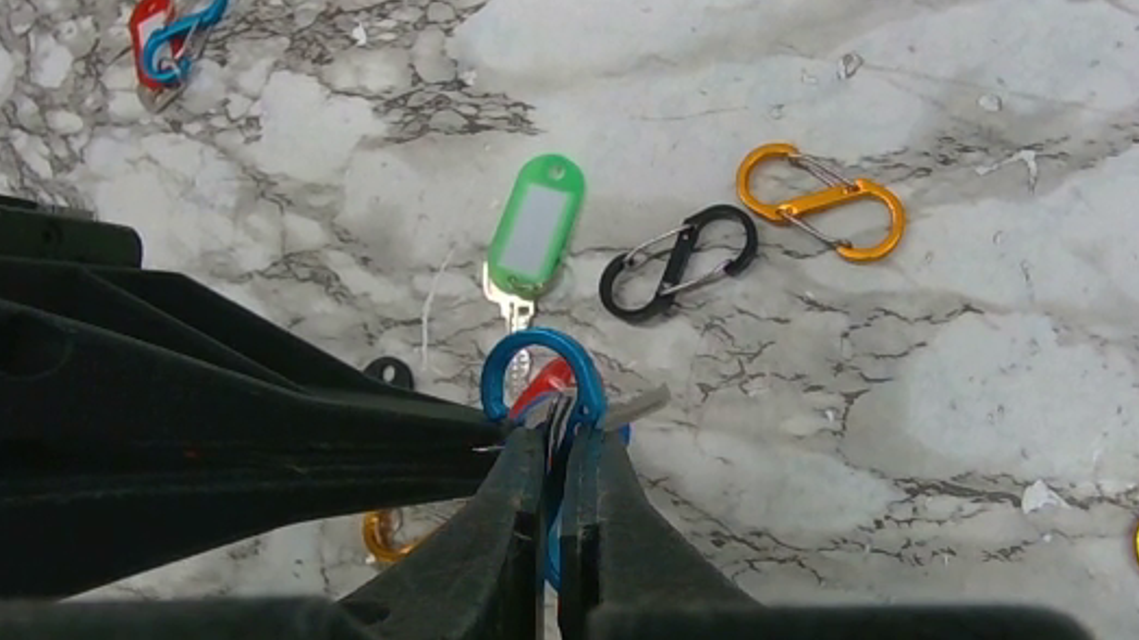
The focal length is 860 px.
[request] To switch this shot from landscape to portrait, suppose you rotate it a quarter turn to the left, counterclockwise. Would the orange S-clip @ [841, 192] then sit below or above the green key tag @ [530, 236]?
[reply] above
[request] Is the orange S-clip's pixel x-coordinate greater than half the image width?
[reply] yes
